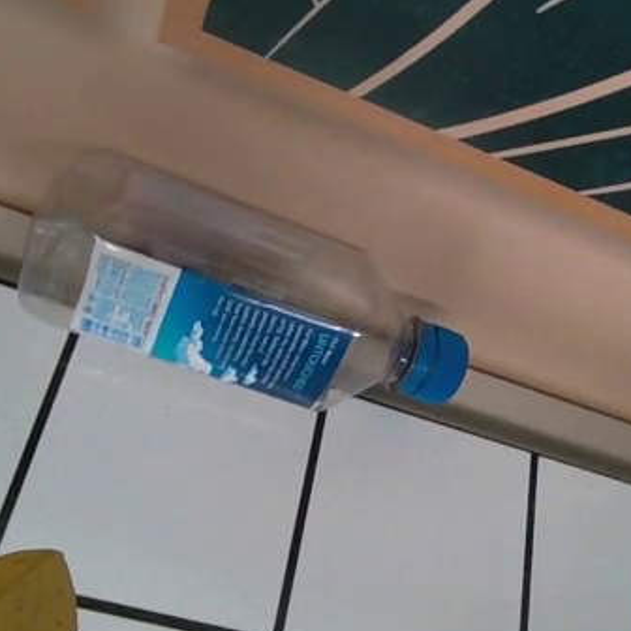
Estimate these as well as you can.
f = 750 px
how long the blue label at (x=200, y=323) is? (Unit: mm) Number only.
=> 89
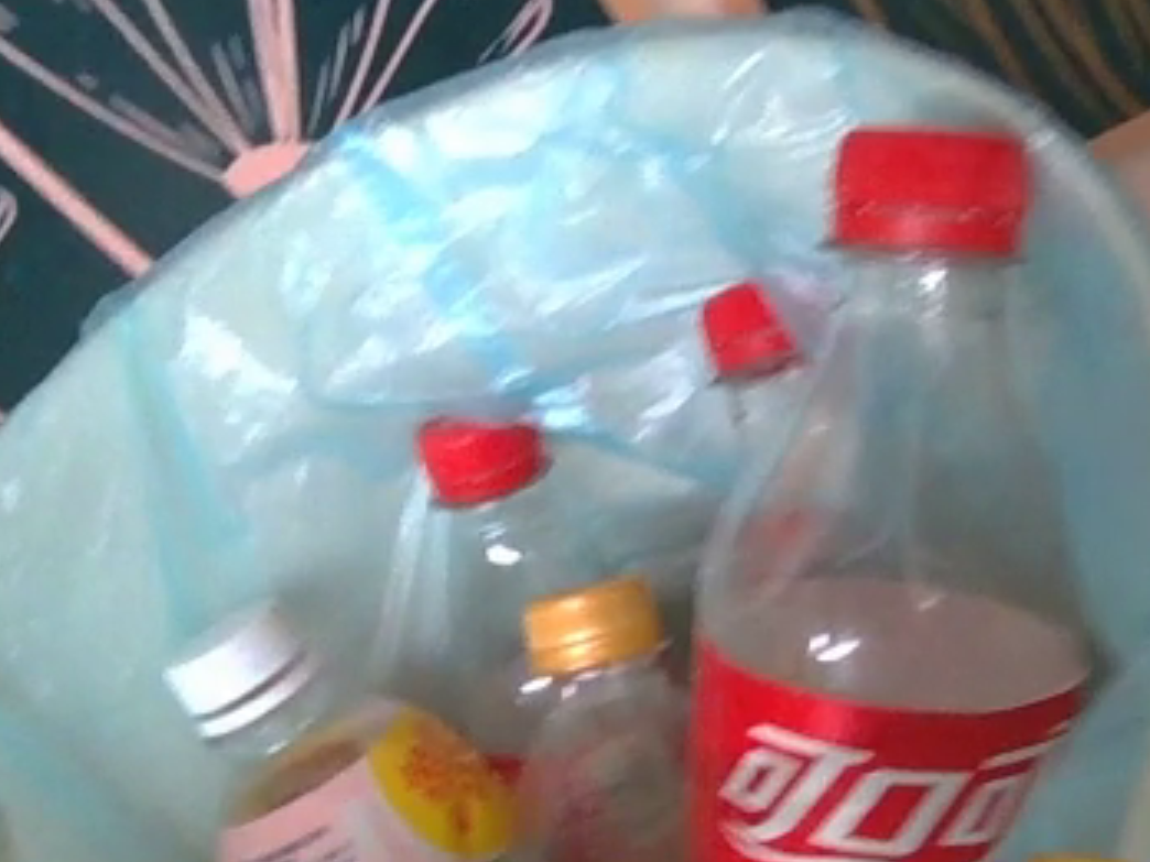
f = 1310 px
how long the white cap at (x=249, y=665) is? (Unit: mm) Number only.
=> 31
